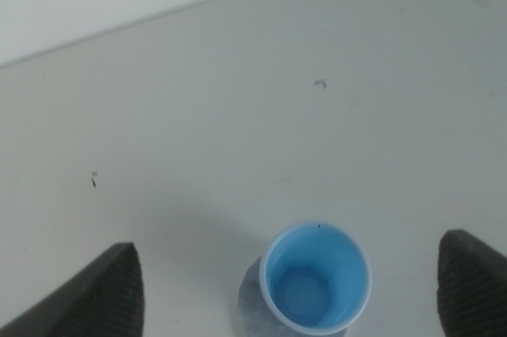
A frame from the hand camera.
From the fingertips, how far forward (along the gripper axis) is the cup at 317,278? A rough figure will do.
Approximately 0.21 m
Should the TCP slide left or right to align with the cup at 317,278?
Right
